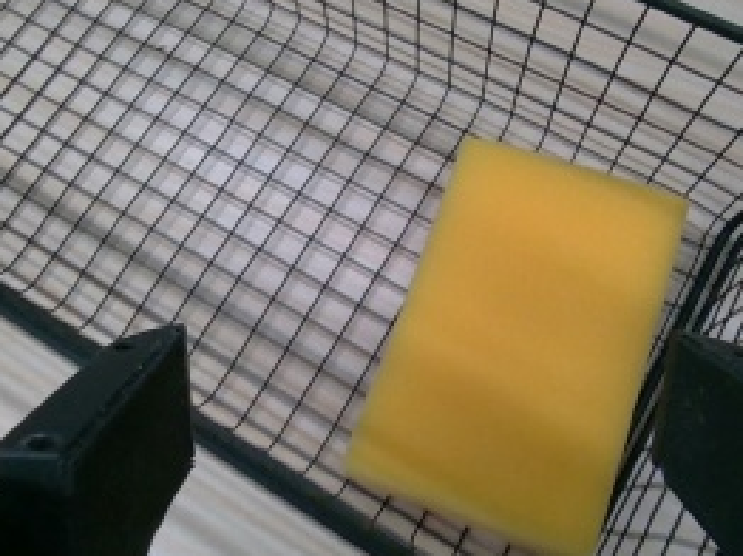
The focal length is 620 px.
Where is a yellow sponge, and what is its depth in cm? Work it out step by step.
Pixel: (489, 432)
Edge pixels: (464, 519), (581, 169)
Span in the image = √((581 − 464)² + (519 − 169)²) = 369 px
Actual span ≈ 10.2 cm
Distance = focal length × actual span ÷ span in the image = 620 × 10.2 ÷ 369 = 17.1 cm
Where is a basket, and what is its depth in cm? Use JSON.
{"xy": [148, 151], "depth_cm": 23.0}
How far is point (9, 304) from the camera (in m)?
0.13
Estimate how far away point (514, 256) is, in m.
0.17
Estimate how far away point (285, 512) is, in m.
0.19
